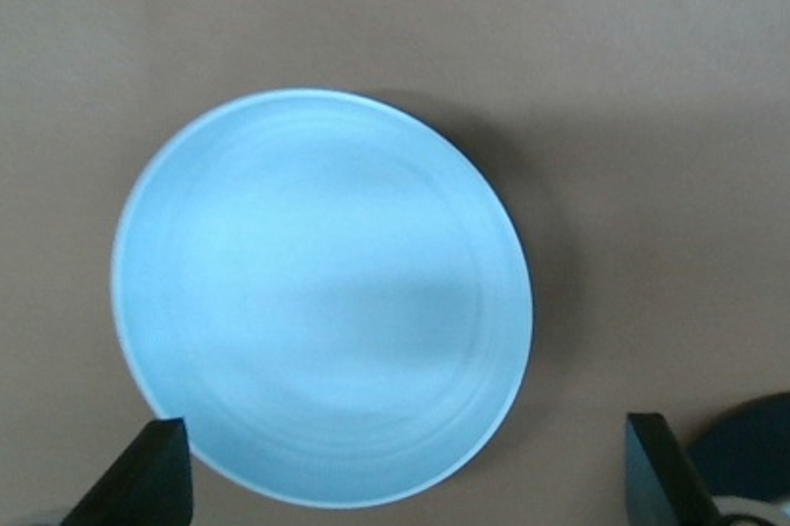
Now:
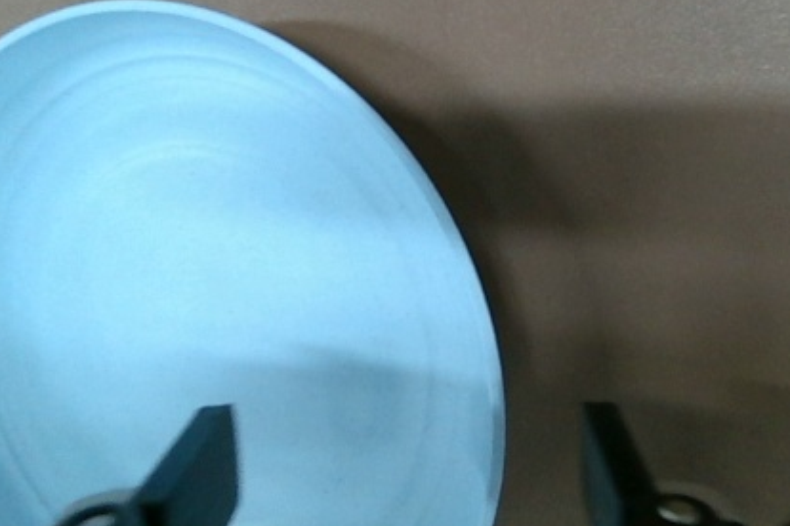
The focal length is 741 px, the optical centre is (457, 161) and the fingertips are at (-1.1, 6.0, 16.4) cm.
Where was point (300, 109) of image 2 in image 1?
[384, 139]
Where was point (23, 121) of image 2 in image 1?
[200, 168]
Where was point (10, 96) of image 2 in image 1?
[195, 155]
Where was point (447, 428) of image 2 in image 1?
[492, 314]
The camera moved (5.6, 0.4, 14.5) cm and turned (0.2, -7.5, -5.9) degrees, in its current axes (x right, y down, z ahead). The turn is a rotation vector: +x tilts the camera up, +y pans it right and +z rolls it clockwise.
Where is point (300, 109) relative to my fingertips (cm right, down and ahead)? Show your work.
Match in image 1: (384, 139)
Lens distortion: small
Corrected for the turn = (384, 139) rotated by (-0.2, 7.5, 5.9) degrees = (484, 139)
Shift in x = 484 - 300 = 184 px
Pixels from centre = 484 - 457 = 27 px
Depth = (focal length * move right - pixels from centre * move ahead) / shift = (741 * 5.6 - 27 * 14.5) / 184 = (4149.6 - 391.5) / 184 = 3758.1 / 184 = 20.4 cm
Right of the camera = (x - centre x) * depth / focal length = (300 - 457) * 20.4 / 741 = -4.3 cm
Down from the camera = (y - centre y) * depth / focal length = (109 - 161) * 20.4 / 741 = -1.4 cm
Offset = (right, down, depth) - fingertips = (-4.3, -1.4, 20.4) - (-1.1, 6.0, 16.4) = (-3.2, -7.4, 4.0) cm
Between the fingers? no
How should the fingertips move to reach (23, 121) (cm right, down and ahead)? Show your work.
Match in image 1: (200, 168)
Lens distortion: small
Corrected for the turn = (200, 168) rotated by (-0.2, 7.5, 5.9) degrees = (305, 150)
Shift in x = 305 - 23 = 282 px
Pixels from centre = 305 - 457 = -152 px
Depth = (focal length * move right - pixels from centre * move ahead) / shift = (741 * 5.6 - (-152) * 14.5) / 282 = (4149.6 - (-2204)) / 282 = 6353.6 / 282 = 22.5 cm
Right of the camera = (x - centre x) * depth / focal length = (23 - 457) * 22.5 / 741 = -13.2 cm
Down from the camera = (y - centre y) * depth / focal length = (121 - 161) * 22.5 / 741 = -1.2 cm
Offset = (right, down, depth) - fingertips = (-13.2, -1.2, 22.5) - (-1.1, 6.0, 16.4) = (-12.1, -7.2, 6.1) cm
Between the fingers? no
